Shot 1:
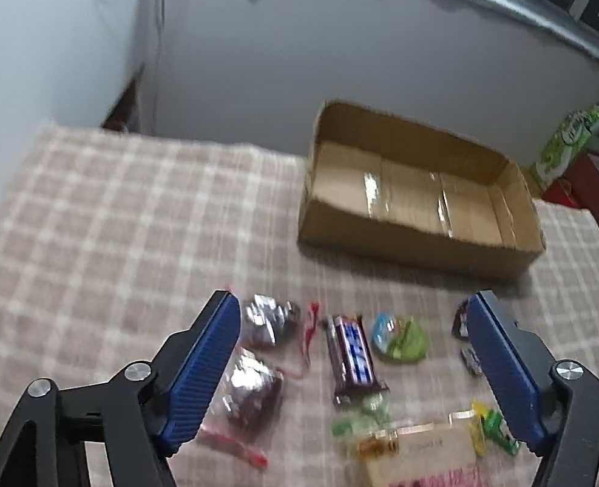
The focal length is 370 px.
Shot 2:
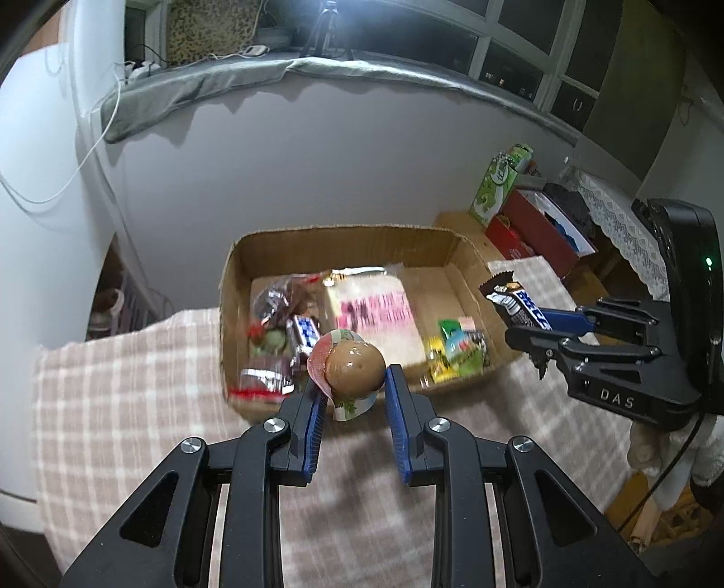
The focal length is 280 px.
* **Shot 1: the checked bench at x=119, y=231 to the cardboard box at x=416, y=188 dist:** 0.335 m
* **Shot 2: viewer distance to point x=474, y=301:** 0.298 m
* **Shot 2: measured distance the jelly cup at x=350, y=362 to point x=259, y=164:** 0.591 m
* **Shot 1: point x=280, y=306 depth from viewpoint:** 0.288 m
